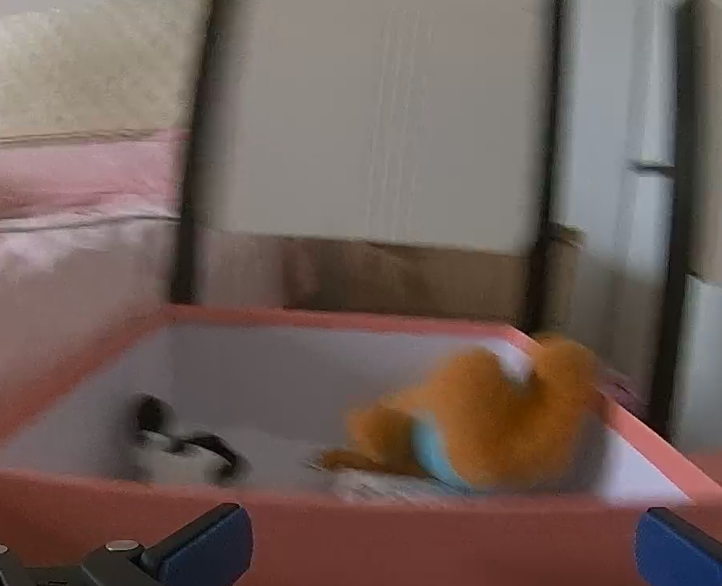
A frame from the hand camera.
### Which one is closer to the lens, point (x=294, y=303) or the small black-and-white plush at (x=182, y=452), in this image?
small black-and-white plush at (x=182, y=452)

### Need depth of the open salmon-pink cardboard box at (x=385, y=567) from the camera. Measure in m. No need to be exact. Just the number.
0.18

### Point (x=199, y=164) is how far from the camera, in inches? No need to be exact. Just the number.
20

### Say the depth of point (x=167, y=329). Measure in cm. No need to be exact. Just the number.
49

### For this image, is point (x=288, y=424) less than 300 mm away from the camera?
Nope.

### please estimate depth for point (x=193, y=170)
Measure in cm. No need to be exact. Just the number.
52

